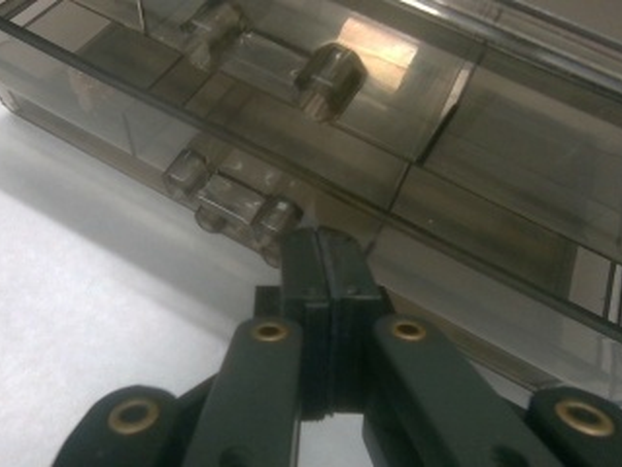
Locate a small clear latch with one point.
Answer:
(230, 205)

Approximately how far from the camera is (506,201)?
0.094 metres

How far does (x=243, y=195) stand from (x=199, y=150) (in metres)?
0.015

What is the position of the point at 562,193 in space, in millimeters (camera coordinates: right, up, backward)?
(49, 8, -87)

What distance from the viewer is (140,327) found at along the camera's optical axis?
0.137 meters

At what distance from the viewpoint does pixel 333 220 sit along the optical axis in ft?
0.315

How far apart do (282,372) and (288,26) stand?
0.207ft

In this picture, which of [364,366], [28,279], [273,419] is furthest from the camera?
[28,279]

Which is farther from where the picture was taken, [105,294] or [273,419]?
[105,294]

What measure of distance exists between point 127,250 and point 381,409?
11.3 cm

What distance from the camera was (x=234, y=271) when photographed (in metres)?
0.151

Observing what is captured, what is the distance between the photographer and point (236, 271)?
151mm

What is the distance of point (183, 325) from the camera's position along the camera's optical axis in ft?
0.459

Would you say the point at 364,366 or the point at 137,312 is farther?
the point at 137,312

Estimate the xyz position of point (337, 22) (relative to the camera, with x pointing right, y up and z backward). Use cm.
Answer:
(0.5, 3.8, -7.7)

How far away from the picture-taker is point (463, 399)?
5.6 cm

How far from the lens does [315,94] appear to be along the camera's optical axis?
0.078m
